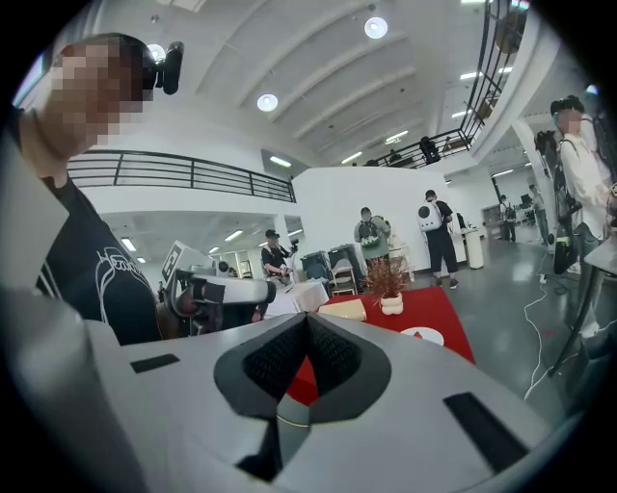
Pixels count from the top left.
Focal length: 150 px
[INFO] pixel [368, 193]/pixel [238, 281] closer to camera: Pixel [238, 281]
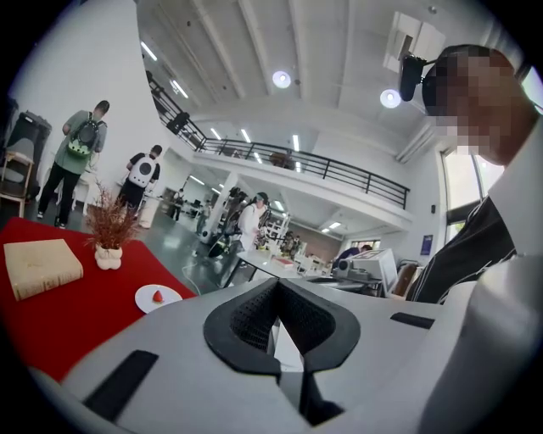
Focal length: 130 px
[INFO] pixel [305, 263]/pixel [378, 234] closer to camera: Pixel [378, 234]
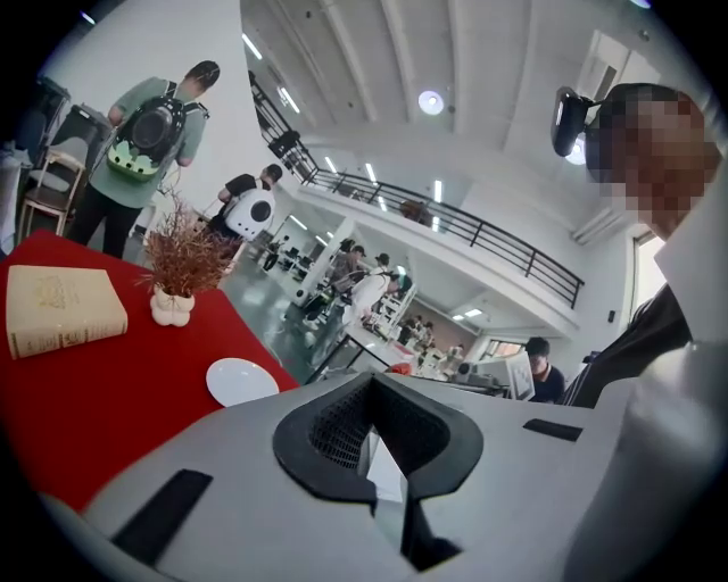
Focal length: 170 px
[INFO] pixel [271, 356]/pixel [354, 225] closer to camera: Pixel [271, 356]
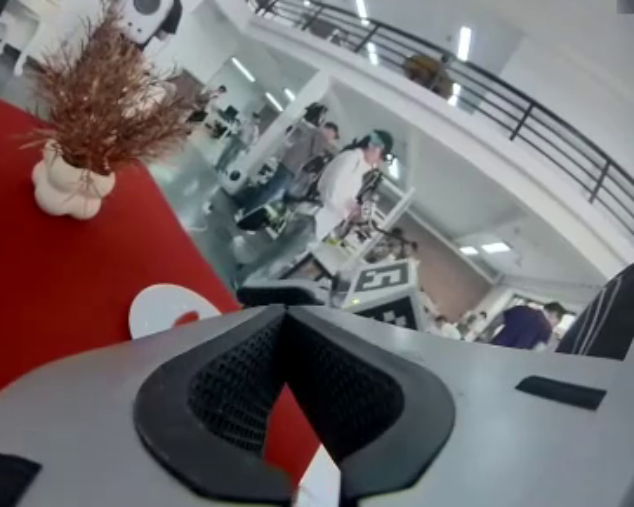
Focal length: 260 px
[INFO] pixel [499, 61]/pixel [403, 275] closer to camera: Pixel [403, 275]
